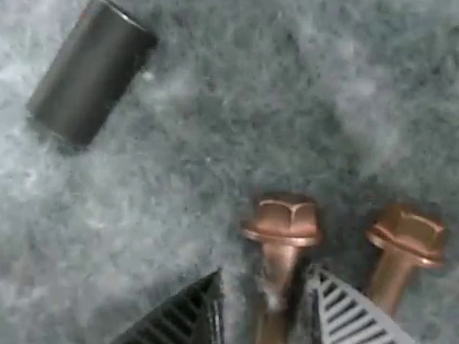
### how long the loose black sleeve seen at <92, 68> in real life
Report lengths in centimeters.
3 centimeters or so.

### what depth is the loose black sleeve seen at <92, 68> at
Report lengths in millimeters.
Roughly 118 millimeters from the viewpoint.

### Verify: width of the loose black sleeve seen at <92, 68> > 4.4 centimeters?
no

